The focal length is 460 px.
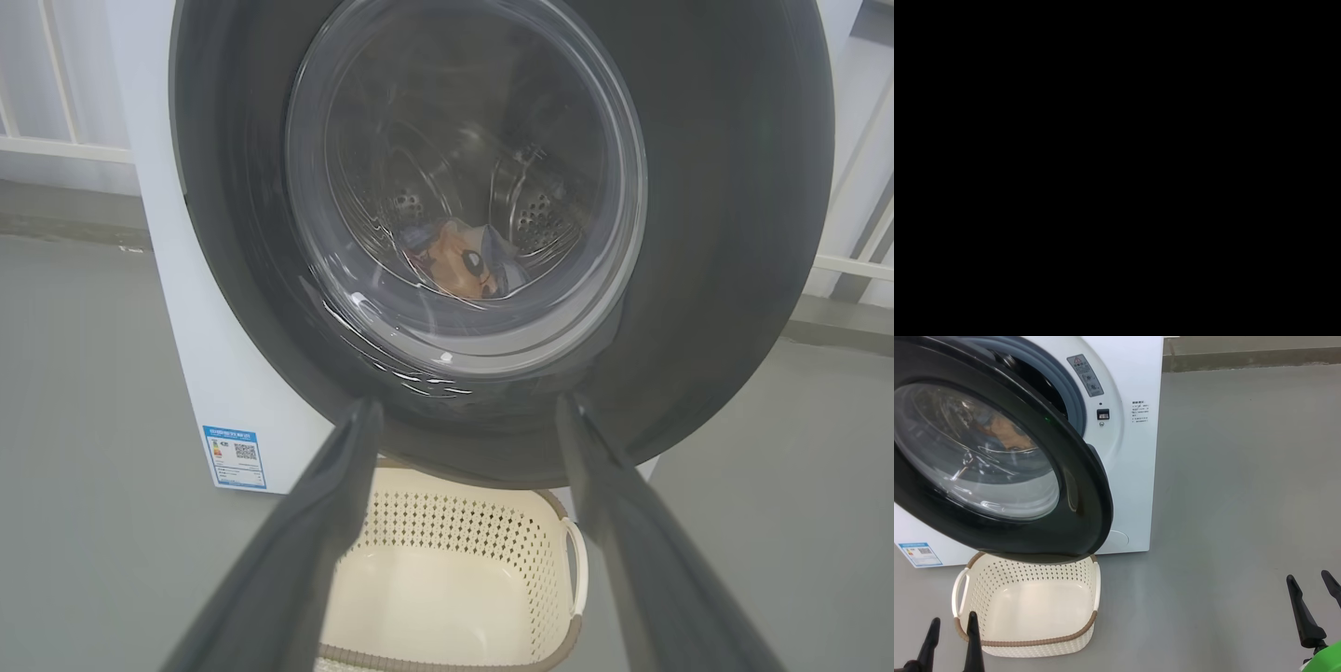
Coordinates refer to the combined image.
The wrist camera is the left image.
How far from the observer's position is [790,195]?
223 millimetres

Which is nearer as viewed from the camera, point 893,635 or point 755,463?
point 893,635

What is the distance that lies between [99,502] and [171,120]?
50.8 cm

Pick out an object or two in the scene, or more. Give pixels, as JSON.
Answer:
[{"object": "drum", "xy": [529, 206]}, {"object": "clothes", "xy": [459, 267]}]

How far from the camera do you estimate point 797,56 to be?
7.92 inches

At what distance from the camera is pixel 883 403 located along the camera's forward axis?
921mm

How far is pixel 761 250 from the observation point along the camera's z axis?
0.24 m

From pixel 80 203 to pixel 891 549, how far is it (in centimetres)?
171.4

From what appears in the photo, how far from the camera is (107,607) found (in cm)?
49.1

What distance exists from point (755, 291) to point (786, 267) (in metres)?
0.02

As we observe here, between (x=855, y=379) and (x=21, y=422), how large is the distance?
65.07 inches

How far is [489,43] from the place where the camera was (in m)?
0.35

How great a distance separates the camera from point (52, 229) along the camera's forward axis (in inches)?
41.34

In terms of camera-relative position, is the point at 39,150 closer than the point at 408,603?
No

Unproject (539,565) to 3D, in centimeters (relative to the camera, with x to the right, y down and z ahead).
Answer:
(10.7, 26.4, 51.4)

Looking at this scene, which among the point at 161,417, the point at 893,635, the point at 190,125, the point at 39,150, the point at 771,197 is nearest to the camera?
the point at 771,197

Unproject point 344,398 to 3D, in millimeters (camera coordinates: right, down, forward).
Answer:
(-99, 61, 451)

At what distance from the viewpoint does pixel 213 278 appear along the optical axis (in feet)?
1.47
